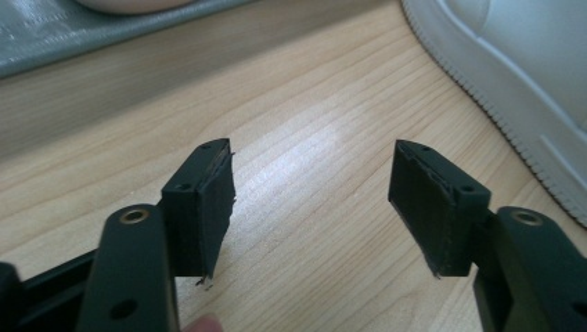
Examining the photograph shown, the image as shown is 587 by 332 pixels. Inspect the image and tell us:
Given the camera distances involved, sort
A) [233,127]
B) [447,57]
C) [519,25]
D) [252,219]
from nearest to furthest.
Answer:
[252,219]
[233,127]
[519,25]
[447,57]

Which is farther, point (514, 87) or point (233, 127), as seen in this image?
point (514, 87)

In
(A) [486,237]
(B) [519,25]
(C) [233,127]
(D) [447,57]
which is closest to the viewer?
(A) [486,237]

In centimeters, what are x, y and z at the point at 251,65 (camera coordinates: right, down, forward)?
(-2.6, -6.1, 18.3)

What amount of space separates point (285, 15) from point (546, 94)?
0.563ft

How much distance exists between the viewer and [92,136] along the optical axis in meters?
0.140

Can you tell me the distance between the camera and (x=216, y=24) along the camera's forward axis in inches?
7.58

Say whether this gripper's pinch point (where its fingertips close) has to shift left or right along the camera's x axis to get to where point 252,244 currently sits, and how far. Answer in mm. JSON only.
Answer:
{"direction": "left", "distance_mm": 28}

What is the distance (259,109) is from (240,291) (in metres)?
0.095

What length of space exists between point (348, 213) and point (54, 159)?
137mm

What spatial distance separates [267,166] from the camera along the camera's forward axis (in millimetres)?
153

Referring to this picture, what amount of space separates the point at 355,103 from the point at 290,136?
5.2 cm

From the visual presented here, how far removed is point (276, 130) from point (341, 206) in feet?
0.176

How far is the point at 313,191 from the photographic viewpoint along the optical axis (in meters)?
0.153

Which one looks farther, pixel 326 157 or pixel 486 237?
pixel 326 157

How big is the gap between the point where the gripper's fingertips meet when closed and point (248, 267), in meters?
0.054

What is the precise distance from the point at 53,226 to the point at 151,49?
10.6 cm

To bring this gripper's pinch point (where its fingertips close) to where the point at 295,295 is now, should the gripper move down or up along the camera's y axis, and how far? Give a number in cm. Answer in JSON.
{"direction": "down", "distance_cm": 5.3}

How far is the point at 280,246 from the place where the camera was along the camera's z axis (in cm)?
13.6

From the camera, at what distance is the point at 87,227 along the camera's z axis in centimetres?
12.2

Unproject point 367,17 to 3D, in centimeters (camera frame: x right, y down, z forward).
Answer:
(5.8, -11.7, 23.5)

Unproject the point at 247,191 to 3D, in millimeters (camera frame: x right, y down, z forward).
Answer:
(-22, 12, 145)

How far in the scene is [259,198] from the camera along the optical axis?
0.474ft

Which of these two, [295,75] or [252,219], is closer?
[252,219]

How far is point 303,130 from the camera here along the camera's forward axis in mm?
169

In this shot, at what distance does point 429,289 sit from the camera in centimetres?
14.2

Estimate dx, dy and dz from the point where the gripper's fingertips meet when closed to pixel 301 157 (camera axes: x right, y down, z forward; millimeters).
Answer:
(-6, -7, 49)
